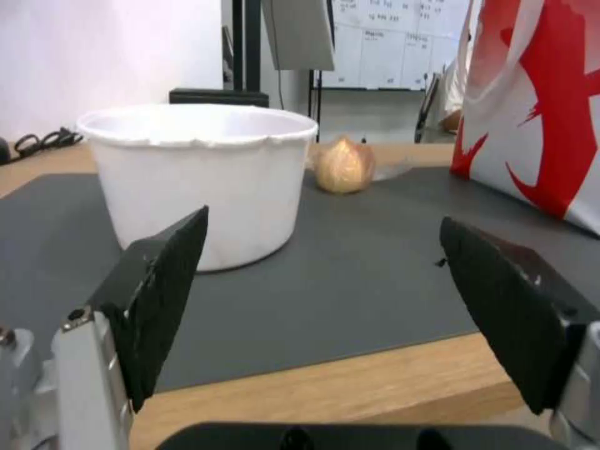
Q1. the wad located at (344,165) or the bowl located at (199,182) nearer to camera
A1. the bowl

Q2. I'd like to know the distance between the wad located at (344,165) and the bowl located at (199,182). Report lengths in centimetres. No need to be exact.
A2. 26 cm

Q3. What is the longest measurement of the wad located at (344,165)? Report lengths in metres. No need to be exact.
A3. 0.10 m

